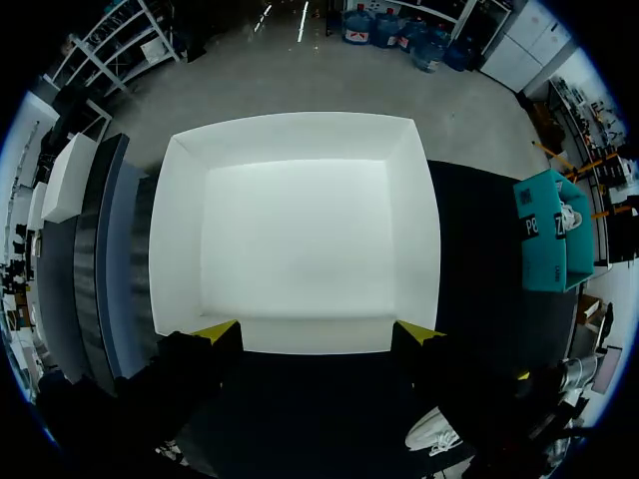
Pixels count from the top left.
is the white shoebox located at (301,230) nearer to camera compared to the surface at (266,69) Yes.
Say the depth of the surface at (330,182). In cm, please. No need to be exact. 38 cm.
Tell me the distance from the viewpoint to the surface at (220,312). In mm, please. 357 mm.
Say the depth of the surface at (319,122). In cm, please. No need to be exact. 26 cm.
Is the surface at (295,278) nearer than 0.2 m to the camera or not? No.
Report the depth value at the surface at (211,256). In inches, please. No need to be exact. 14 in.
